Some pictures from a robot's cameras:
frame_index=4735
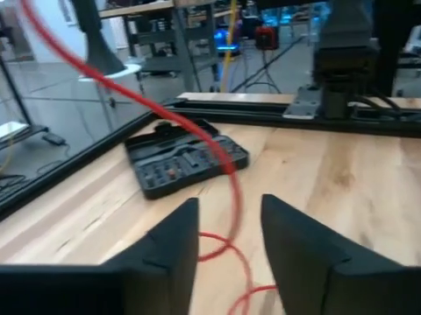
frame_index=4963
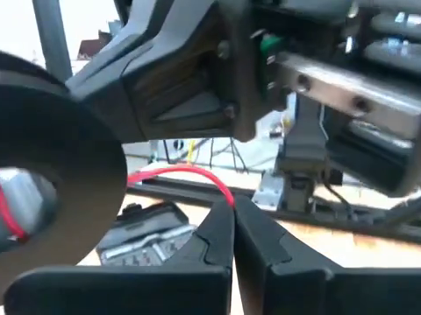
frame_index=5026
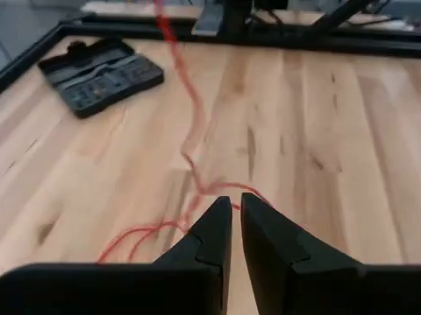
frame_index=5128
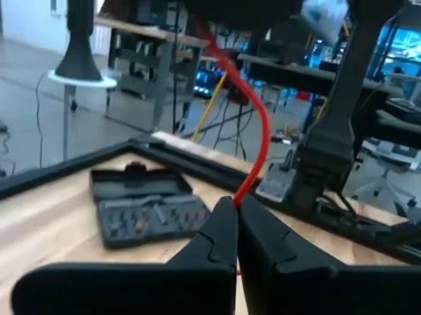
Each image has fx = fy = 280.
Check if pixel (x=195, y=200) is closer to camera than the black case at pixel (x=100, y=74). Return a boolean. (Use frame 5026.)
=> True
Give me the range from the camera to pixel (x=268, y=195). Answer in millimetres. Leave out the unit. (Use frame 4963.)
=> 554
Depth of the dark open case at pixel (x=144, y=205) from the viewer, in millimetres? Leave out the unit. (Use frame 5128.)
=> 401
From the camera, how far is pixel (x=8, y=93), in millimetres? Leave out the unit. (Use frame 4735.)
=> 2639
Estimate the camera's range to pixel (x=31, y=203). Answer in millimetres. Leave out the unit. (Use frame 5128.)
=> 386
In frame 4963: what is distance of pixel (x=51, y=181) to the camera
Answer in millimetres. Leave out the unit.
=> 75
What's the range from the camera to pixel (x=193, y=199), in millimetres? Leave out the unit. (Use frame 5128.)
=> 446
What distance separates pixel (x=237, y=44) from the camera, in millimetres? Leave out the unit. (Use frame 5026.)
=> 554
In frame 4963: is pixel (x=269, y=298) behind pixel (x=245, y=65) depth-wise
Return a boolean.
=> False
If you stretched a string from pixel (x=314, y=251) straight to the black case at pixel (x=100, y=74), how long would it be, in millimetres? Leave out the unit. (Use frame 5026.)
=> 475
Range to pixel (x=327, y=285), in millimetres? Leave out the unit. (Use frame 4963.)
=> 40
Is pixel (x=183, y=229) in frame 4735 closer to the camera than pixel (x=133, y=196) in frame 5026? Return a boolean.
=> True
